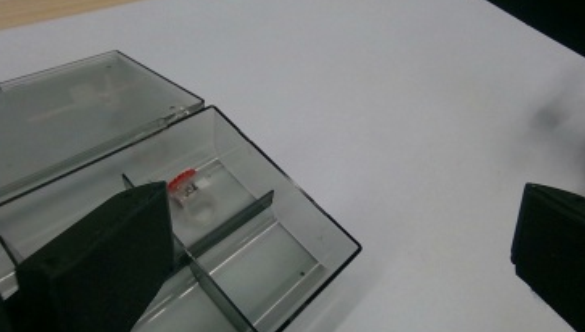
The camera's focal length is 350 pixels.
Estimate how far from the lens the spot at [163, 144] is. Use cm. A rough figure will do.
21 cm
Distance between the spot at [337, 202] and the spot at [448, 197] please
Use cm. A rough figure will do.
9 cm
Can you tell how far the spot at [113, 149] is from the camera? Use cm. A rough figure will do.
19 cm
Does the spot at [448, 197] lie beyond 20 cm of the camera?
yes
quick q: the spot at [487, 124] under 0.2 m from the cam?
no
